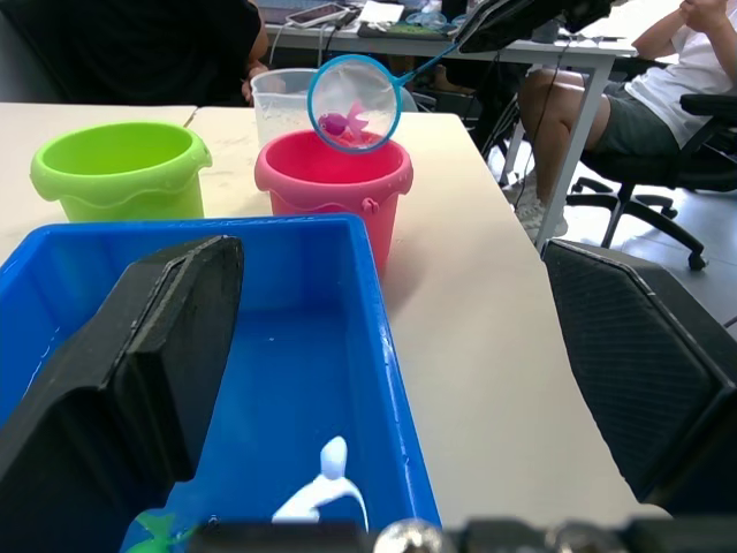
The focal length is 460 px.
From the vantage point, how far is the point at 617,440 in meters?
0.074

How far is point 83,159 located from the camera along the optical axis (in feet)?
1.123

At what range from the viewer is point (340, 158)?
0.356m

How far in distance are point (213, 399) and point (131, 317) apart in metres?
0.025

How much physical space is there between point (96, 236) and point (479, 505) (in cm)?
25.2

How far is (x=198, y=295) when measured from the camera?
70 millimetres

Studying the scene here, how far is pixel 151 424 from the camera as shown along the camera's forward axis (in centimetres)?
6.1

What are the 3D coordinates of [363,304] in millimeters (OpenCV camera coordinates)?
(-1, 14, 217)

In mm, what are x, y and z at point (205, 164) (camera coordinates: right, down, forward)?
(-115, -80, 328)

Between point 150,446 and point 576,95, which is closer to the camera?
point 150,446

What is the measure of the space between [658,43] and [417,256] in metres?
1.412

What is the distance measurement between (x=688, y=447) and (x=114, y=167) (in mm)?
401

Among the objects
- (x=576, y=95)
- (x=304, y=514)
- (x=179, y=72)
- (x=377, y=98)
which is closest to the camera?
(x=304, y=514)

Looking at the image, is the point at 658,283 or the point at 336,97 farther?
the point at 336,97

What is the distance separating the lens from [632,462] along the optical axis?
0.229 feet

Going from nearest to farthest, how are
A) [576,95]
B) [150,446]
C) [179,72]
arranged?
[150,446] → [179,72] → [576,95]

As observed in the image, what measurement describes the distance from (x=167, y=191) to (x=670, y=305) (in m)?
0.304

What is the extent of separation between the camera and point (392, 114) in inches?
12.91

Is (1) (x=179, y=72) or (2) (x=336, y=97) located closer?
(2) (x=336, y=97)

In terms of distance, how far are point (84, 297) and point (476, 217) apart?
0.330 m

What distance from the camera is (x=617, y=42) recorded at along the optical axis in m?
1.113

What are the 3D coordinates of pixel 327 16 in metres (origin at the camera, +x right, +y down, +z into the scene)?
(-0.095, -0.662, 1.156)

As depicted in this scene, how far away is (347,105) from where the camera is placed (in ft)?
1.102
